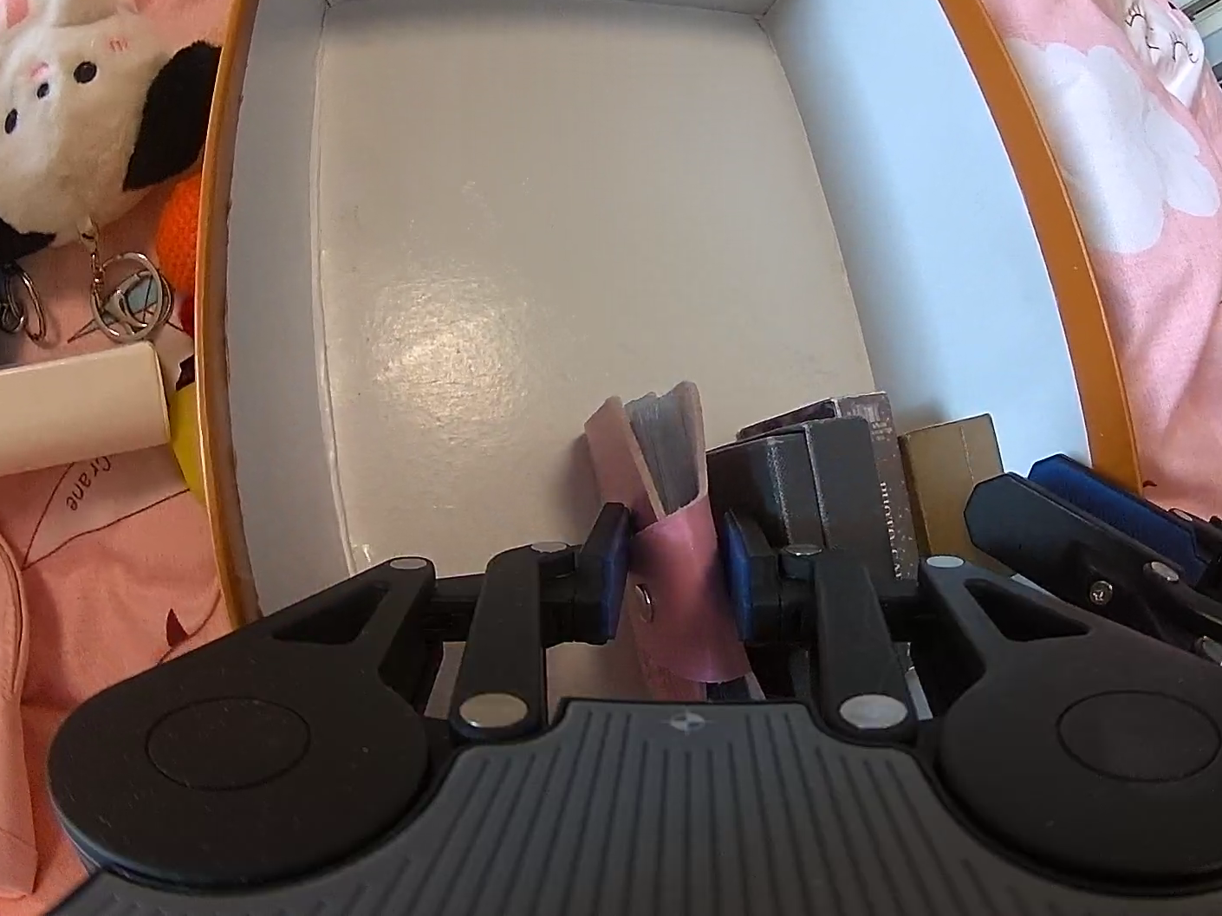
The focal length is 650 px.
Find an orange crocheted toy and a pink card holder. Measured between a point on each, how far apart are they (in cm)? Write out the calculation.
Orange crocheted toy: at (183, 215), depth ≈ 14.3 cm
Pink card holder: at (675, 553), depth ≈ 13.3 cm
Gap in the image plane ≈ 16.6 cm
Depth gap = 14.3 - 13.3 = 1.0 cm
Straight-line distance = √(gap in the image plane² + depth gap²) = √(16.6² + 1.0²) = 16.6 cm
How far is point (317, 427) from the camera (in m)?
0.171
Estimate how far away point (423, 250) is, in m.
0.205
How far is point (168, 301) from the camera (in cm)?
15.8
